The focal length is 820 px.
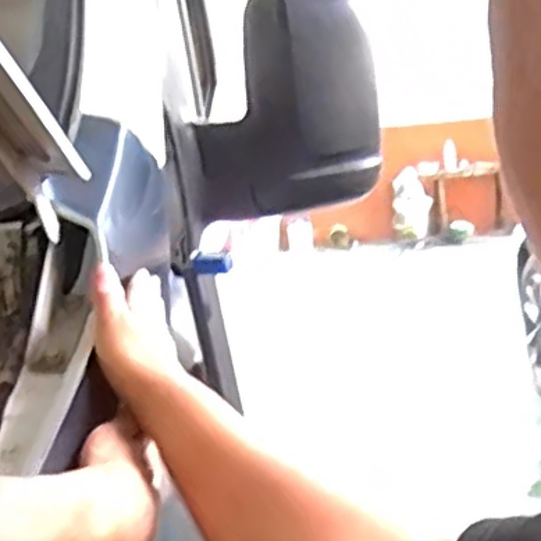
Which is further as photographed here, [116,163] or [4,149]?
[116,163]

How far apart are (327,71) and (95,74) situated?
303 millimetres

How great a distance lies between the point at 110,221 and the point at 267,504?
1.086 ft

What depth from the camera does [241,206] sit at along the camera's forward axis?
1059 mm

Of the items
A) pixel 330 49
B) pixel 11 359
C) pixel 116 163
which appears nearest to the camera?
pixel 11 359

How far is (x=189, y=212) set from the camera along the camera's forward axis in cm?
104.6

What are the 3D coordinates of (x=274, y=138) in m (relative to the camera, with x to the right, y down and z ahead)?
(0.005, -0.168, 1.041)

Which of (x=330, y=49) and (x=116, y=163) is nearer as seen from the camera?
(x=116, y=163)

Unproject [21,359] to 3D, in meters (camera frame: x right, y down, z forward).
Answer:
(-0.208, 0.074, 0.672)

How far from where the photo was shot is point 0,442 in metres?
0.600

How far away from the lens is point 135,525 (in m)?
0.497

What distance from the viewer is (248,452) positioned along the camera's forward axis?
20.27 inches

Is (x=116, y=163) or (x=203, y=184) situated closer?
(x=116, y=163)

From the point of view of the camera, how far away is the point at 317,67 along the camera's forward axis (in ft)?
3.330

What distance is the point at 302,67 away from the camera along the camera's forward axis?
1015mm

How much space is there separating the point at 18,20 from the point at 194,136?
2.144ft

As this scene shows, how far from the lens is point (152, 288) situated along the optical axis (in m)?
0.733

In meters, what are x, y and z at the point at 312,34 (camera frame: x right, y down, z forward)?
(0.050, -0.288, 1.002)

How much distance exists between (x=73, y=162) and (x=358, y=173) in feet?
1.730

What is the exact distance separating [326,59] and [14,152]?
492 millimetres

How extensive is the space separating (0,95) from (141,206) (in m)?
0.228

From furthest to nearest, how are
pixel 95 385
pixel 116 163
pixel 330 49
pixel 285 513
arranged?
pixel 330 49 → pixel 116 163 → pixel 95 385 → pixel 285 513

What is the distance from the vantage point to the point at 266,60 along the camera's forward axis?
3.391 ft
